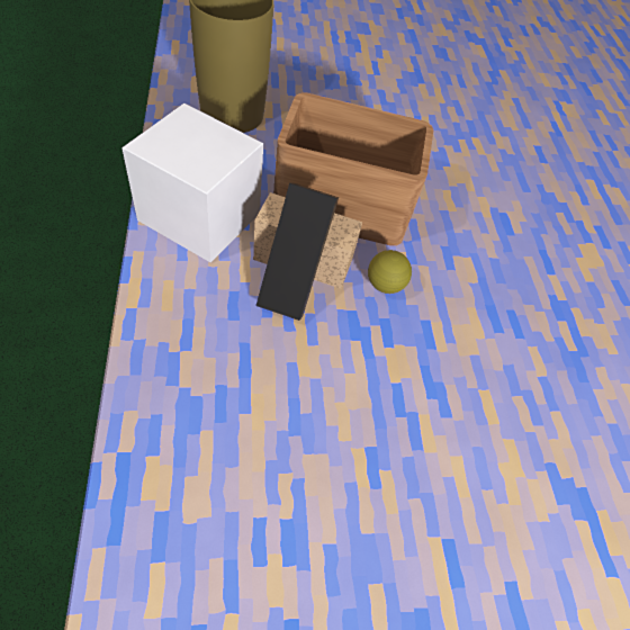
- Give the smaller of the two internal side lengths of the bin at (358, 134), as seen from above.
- ~0.074 m.
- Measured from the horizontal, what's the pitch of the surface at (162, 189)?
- ~90 degrees.
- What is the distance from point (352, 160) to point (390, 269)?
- ~0.101 m.
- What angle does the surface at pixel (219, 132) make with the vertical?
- ~90 degrees.
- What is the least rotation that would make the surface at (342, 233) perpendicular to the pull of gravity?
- ~0 degrees.
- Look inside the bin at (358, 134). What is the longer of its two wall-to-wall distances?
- ~0.122 m.
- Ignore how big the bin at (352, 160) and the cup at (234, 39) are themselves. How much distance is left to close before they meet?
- ~0.064 m.
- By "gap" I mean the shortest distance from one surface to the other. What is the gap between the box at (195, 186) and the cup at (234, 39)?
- ~0.075 m.
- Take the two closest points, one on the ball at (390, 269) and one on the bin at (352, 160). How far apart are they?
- ~0.031 m.
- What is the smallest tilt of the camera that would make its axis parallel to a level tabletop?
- ~55 degrees.
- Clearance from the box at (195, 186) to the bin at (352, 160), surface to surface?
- ~0.013 m.
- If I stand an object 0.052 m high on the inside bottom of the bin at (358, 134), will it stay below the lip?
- Yep.
